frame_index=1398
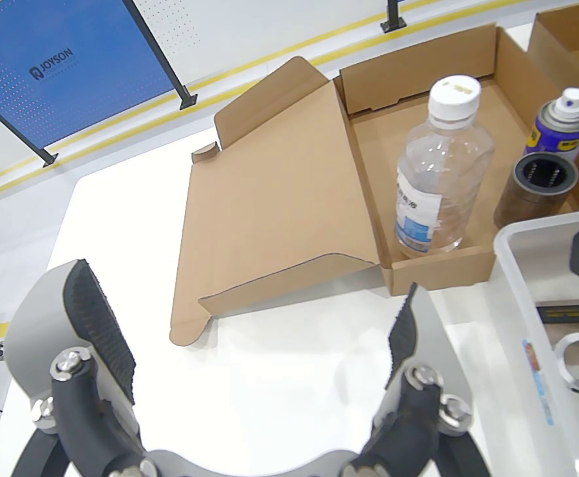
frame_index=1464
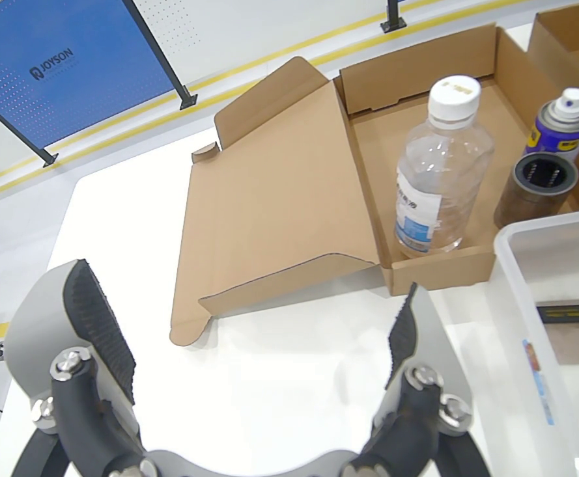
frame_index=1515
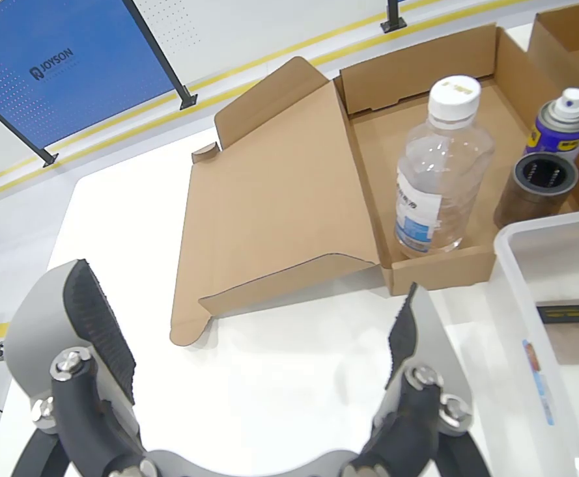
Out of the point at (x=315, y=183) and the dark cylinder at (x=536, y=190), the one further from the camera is the point at (x=315, y=183).
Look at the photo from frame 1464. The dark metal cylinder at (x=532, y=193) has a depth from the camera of eleven inches.
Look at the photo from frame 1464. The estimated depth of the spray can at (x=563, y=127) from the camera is eleven inches.
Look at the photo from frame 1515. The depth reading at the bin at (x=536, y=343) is eight inches.
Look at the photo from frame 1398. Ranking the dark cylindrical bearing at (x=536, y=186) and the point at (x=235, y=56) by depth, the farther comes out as the point at (x=235, y=56).
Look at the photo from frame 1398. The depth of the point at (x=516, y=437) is ten inches.
